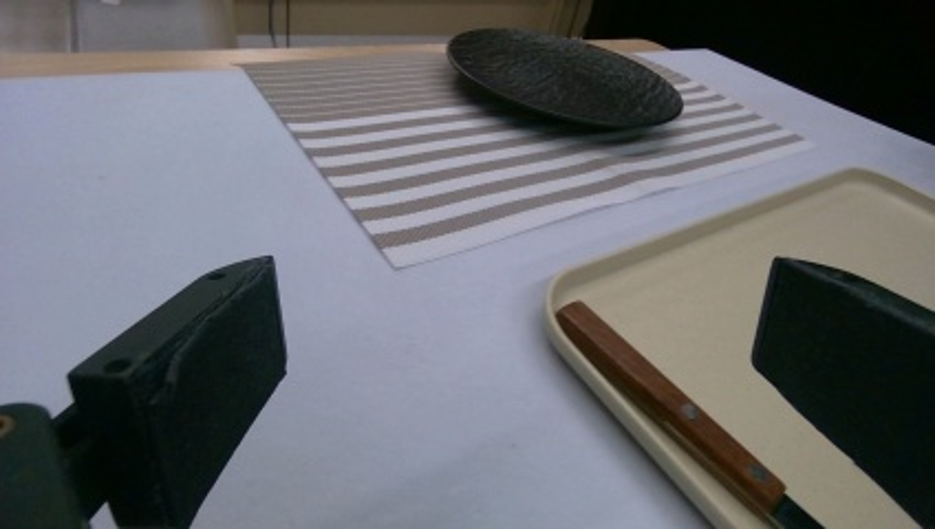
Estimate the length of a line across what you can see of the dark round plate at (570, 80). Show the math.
True span ≈ 20.3 cm
Opposite edges: (452, 40), (675, 114)
Span in pixels = √((675 - 452)² + (114 - 40)²) = 235 px
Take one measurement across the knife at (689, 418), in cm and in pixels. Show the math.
True span ≈ 1.5 cm
Opposite edges: (673, 437), (699, 407)
Span in pixels = √((699 - 673)² + (437 - 407)²) = 40 px
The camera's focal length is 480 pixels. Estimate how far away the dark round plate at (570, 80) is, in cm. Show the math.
Depth = focal length × true span / span in pixels = 480 × 20.3 / 235 = 41.5 cm
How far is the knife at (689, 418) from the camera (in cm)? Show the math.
Depth = focal length × true span / span in pixels = 480 × 1.5 / 40 = 18.0 cm
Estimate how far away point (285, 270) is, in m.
0.215
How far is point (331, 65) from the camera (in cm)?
40.0
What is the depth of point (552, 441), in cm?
17.3
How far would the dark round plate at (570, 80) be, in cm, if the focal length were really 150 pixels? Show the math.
Depth = focal length × true span / span in pixels = 150 × 20.3 / 235 = 13.0 cm
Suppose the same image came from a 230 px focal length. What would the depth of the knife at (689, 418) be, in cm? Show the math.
Depth = focal length × true span / span in pixels = 230 × 1.5 / 40 = 8.6 cm
